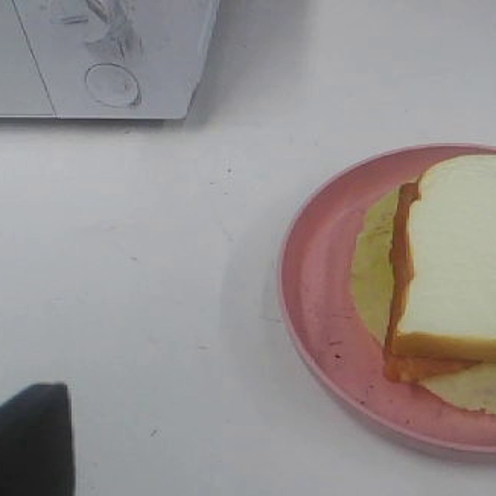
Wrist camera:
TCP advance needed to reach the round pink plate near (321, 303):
28.5 centimetres.
